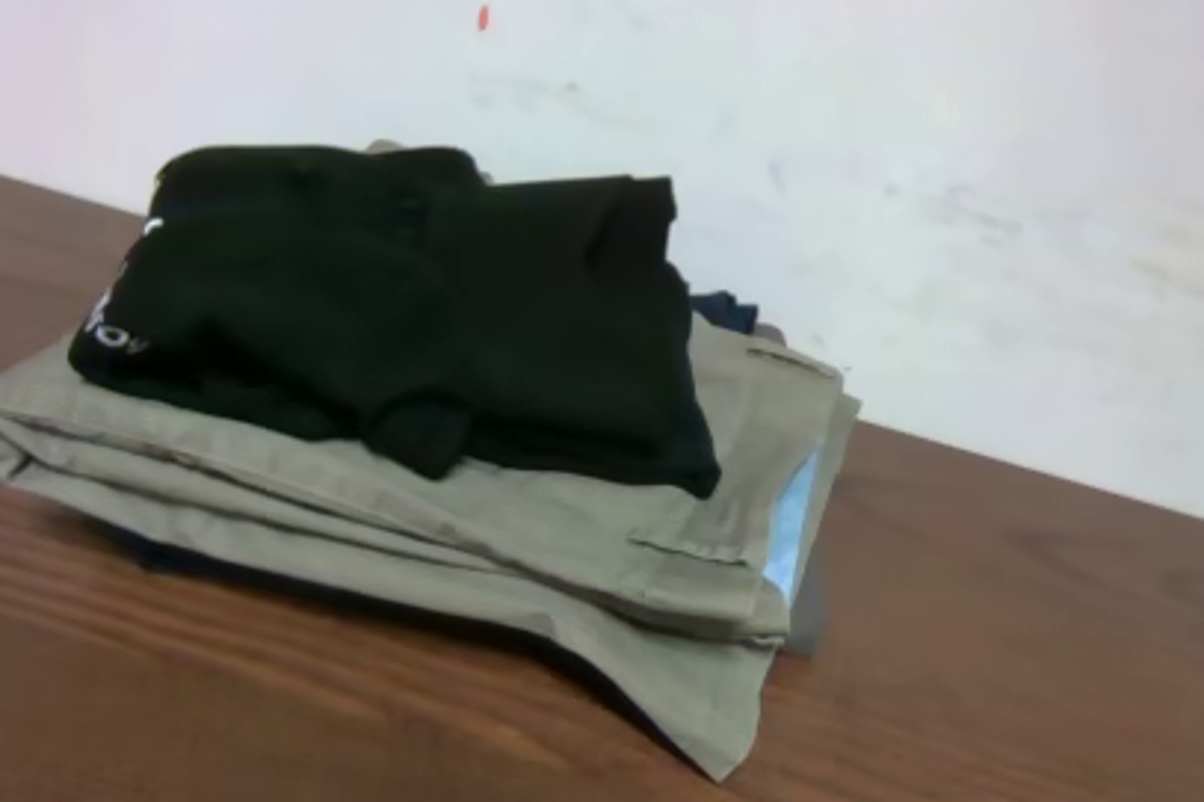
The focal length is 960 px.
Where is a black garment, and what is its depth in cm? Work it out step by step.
Location: (368, 297)
Edge pixels: (112, 287), (687, 331)
Apparent size = √((687 − 112)² + (331 − 287)²) = 577 px
Real size ≈ 20.2 cm
Distance from the camera = focal length × real size / apparent size = 960 × 20.2 / 577 = 33.6 cm
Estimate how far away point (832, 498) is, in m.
0.514
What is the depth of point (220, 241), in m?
0.310
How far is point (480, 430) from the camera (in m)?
0.334
